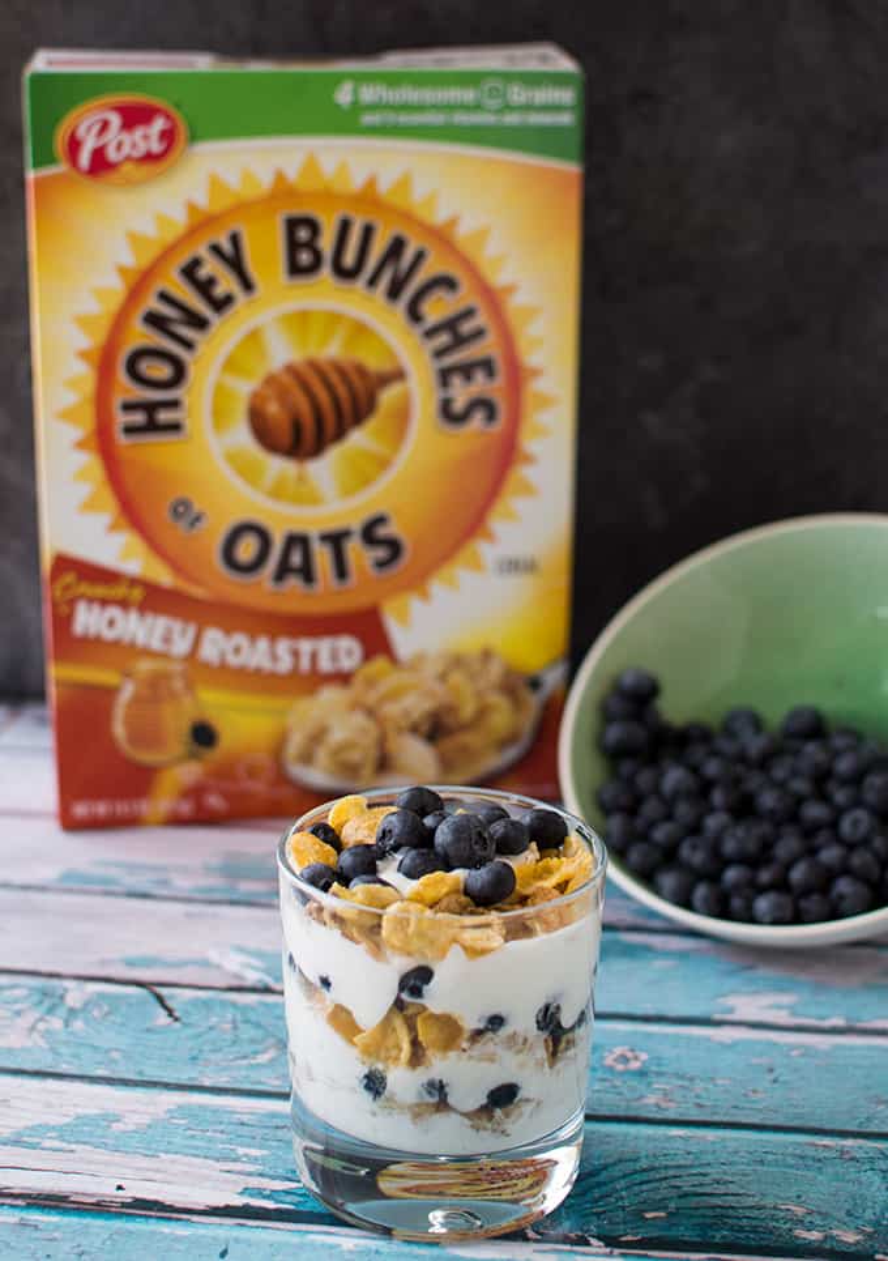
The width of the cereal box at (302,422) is 18.5 centimetres.
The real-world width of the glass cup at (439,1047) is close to 7.6 centimetres.
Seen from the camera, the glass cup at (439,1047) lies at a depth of 55.4 centimetres.
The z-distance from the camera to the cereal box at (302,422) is 75.5 centimetres.
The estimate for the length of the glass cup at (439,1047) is 11.5 centimetres.
